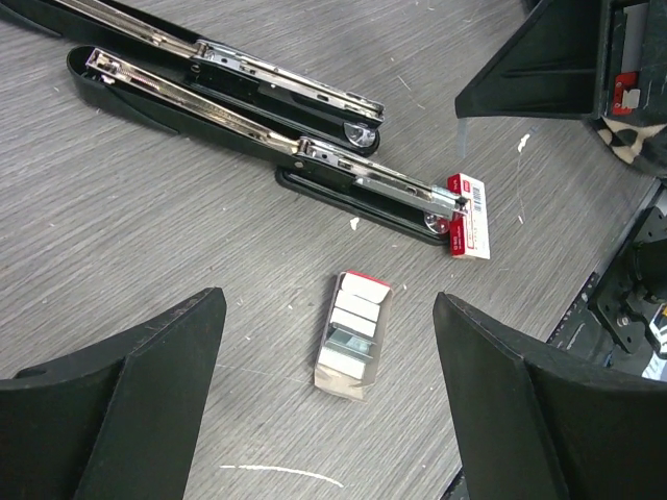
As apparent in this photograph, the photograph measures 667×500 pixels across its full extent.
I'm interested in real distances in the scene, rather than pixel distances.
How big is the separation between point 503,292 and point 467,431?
0.274 meters

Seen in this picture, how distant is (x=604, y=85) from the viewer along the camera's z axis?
0.645 feet

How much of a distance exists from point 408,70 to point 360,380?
28.1cm

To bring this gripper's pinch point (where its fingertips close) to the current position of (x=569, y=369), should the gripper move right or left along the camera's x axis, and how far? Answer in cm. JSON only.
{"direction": "right", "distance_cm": 4.7}

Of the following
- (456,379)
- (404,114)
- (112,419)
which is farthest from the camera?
(404,114)

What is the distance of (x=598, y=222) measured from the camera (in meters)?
0.449

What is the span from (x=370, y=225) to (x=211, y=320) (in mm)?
200

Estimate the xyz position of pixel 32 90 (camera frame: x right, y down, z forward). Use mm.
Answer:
(-177, -95, 238)

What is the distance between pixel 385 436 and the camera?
0.278m

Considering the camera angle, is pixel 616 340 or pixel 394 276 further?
pixel 616 340

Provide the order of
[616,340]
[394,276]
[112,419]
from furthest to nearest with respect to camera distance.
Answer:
1. [616,340]
2. [394,276]
3. [112,419]

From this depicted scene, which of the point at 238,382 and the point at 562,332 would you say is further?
the point at 562,332

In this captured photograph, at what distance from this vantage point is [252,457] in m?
0.239

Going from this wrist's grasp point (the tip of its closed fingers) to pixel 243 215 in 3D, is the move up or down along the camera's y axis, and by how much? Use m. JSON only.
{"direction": "up", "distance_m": 0.041}

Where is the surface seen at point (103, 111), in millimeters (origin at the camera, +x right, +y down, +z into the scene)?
(-143, -87, 252)

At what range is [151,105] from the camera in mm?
243

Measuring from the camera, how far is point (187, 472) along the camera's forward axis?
0.113m

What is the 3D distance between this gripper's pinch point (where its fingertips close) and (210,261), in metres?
0.132

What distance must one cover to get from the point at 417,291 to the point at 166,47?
0.243 meters

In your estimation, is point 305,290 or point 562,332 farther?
point 562,332

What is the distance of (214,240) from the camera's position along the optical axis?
0.262 metres

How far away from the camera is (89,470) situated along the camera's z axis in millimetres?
70

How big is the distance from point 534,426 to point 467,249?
0.258 metres

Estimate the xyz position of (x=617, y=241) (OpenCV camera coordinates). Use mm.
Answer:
(319, -12, 455)

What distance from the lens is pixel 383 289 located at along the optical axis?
0.292 meters

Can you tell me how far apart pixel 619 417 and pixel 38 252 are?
25.9 cm

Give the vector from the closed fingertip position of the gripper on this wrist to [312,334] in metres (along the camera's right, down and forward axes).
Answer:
(-0.012, 0.039, 0.124)
